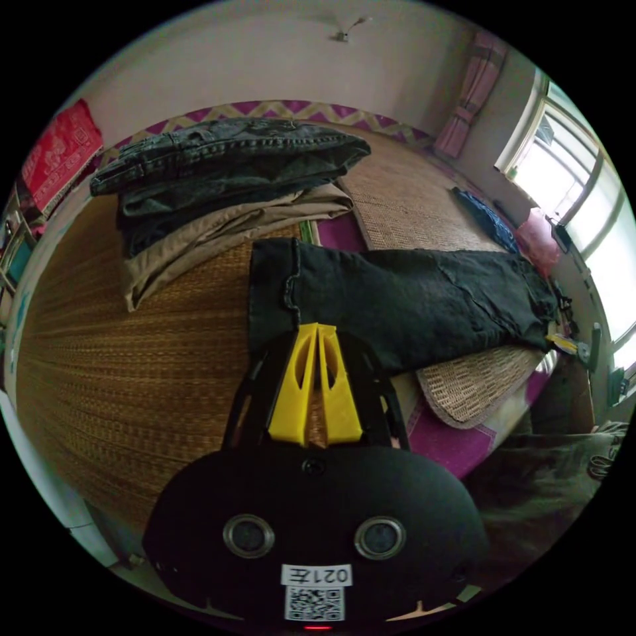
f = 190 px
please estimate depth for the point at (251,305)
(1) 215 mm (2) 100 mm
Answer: (1) 215 mm
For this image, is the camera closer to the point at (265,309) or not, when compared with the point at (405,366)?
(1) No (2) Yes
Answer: (2) Yes
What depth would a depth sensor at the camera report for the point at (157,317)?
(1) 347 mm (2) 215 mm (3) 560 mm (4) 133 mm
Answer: (2) 215 mm
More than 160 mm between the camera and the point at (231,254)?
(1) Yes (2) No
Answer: (1) Yes
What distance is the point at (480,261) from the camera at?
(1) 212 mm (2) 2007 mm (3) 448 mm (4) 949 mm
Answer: (3) 448 mm
